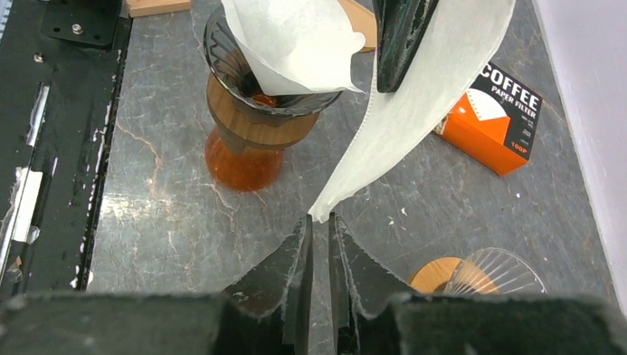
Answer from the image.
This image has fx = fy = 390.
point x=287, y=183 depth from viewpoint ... 47.1 centimeters
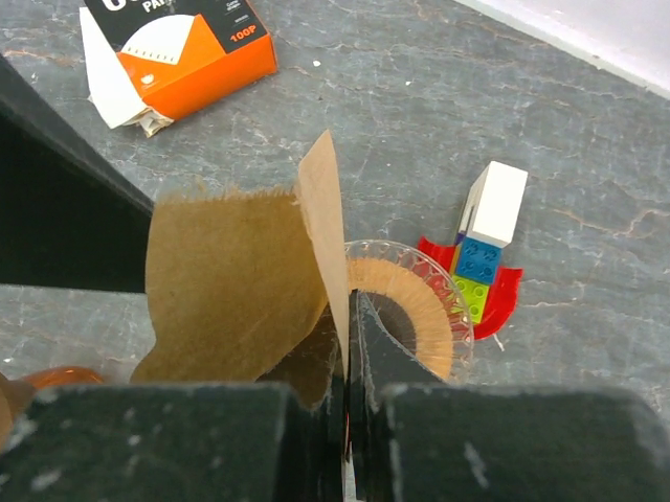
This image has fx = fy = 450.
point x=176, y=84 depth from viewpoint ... 41.1 centimeters
